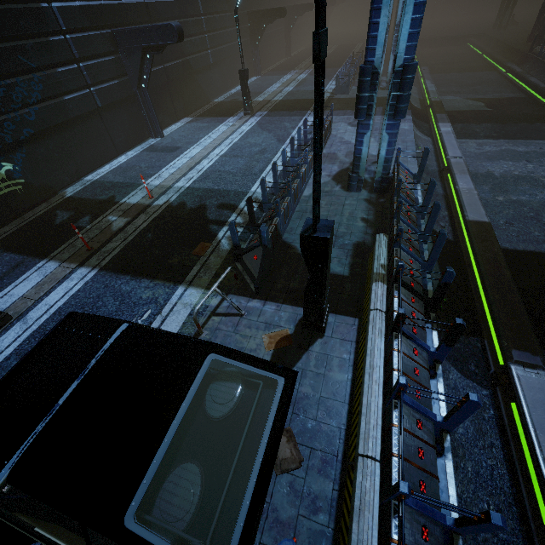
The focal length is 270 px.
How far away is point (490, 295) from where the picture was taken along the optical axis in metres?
6.52

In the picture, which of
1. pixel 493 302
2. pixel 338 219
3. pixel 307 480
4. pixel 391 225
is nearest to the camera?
pixel 307 480

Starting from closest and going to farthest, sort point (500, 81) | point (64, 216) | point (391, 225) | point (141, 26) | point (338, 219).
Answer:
point (391, 225) < point (338, 219) < point (64, 216) < point (141, 26) < point (500, 81)

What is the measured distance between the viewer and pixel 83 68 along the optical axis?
12.2 meters

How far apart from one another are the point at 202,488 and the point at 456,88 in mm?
30185

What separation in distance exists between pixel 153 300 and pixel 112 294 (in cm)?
125

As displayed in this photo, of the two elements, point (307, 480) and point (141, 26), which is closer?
point (307, 480)

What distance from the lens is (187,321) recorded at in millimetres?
6344

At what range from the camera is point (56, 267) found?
8.30 meters

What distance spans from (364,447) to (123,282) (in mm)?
6903

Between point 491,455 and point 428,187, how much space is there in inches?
246

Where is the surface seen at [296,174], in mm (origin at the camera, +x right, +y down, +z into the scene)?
(805, -3234, 9039)

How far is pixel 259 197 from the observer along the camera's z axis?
10.2 meters

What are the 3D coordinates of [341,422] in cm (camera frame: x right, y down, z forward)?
(114, 250, 454)

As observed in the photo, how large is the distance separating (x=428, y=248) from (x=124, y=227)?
990 cm

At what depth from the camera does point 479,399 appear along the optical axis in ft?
11.3

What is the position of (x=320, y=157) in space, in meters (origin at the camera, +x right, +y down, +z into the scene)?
(0.64, -1.53, 3.65)

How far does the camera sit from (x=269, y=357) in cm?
551

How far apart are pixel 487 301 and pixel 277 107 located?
709 inches

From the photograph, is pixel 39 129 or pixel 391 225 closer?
pixel 391 225

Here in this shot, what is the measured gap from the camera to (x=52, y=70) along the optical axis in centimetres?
1110

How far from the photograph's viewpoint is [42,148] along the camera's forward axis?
37.1ft
